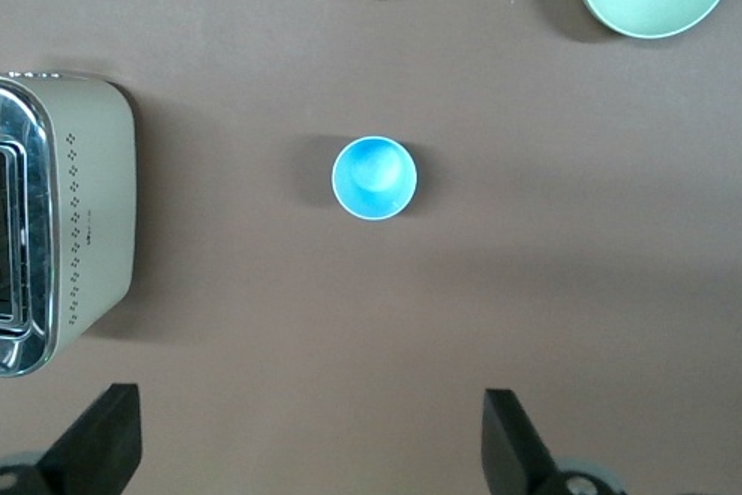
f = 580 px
the sky-blue cup at 372,171 width (real) - 81 mm
depth to the sky-blue cup at 372,171 - 600 mm
